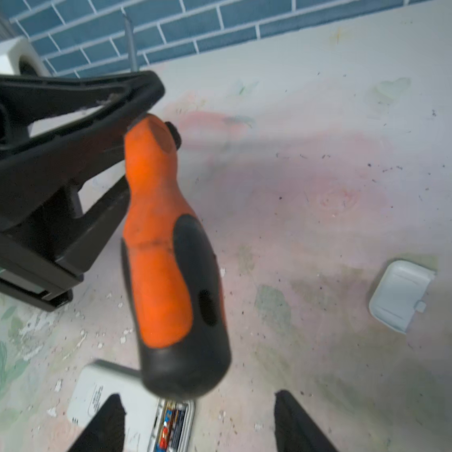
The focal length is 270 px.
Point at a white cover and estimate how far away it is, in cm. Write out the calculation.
Location: (401, 295)
Opposite edges: (387, 325), (412, 261)
Apparent size = sqrt((412 - 387)**2 + (325 - 261)**2) = 69 px
True size ~ 5.6 cm
Distance = focal length * true size / apparent size = 270 * 5.6 / 69 = 21.9 cm
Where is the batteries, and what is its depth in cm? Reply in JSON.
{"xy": [169, 429], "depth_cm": 23.8}
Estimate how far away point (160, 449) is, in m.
0.234
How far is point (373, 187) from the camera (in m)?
0.278
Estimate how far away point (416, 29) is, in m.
0.348
